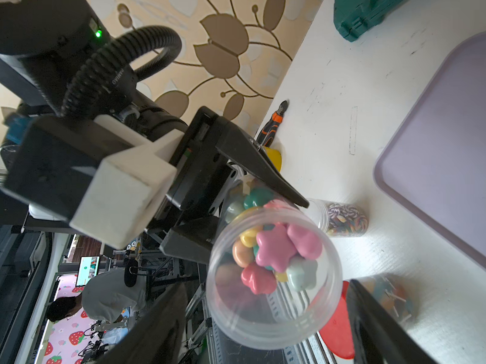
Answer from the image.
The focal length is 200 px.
<question>Quick check: is the red lid at (x=336, y=331) left or right of the hand in the frame?</question>
<answer>right</answer>
<question>In the image, should the lilac tray at (x=461, y=166) move up or down to reach the red lid at (x=336, y=331)?</question>
<answer>down</answer>
<question>In image coordinates, is the red lid at (x=336, y=331) located right or left of the lilac tray at (x=461, y=166)?</question>
<answer>left</answer>
